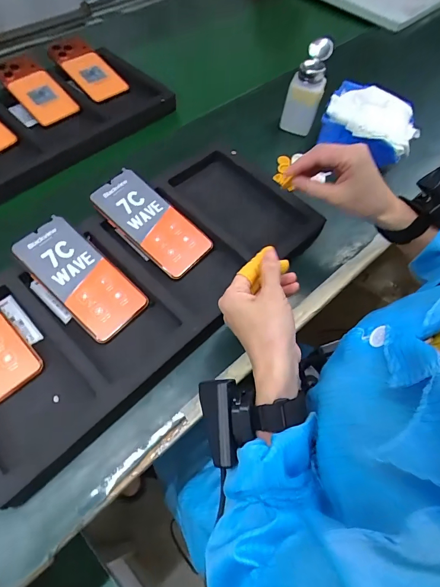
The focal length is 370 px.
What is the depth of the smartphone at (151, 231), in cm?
48.3
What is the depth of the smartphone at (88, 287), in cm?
43.8
